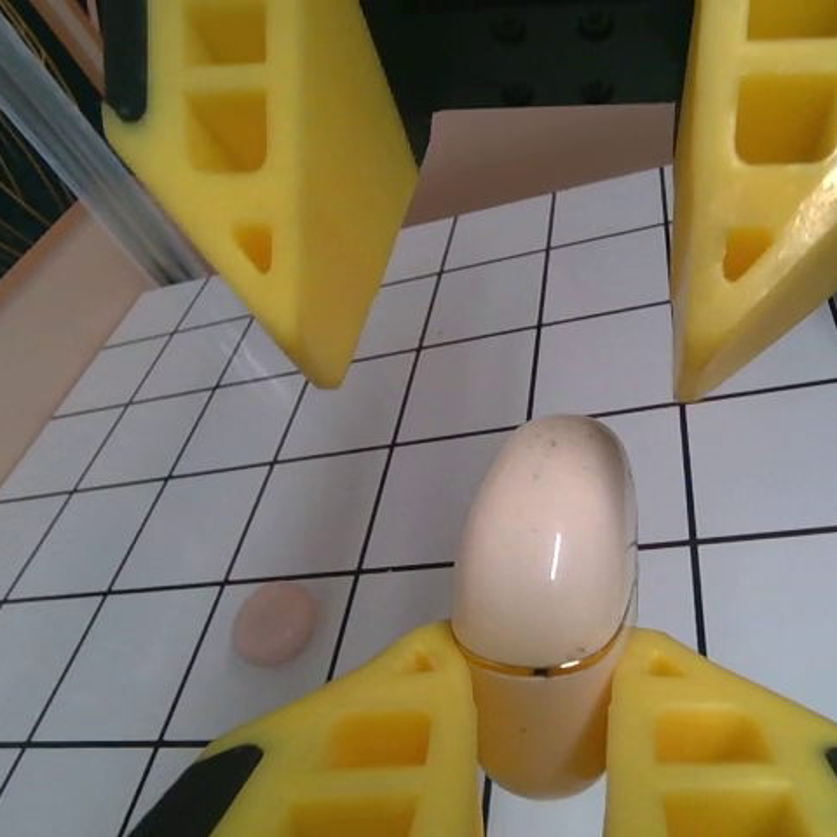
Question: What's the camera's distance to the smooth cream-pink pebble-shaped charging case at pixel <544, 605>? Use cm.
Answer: It's 7.6 cm away.

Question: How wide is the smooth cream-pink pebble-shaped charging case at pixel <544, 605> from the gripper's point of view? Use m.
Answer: 0.022 m wide.

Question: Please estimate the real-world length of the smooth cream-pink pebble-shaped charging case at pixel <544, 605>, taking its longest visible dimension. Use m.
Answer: It's about 0.049 m long.

